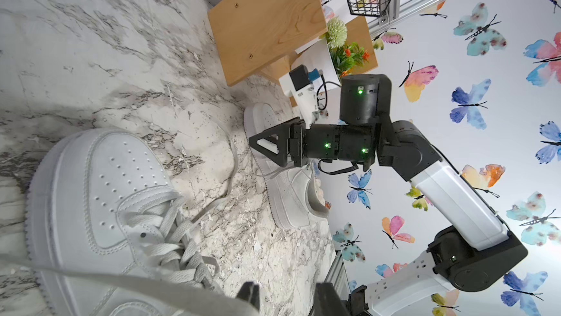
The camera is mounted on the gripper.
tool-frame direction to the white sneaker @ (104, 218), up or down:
down
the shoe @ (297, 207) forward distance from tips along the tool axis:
31cm
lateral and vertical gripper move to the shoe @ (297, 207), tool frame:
right 2cm, down 19cm
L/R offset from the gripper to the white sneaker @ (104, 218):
left 15cm
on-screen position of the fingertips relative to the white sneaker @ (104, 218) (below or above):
below
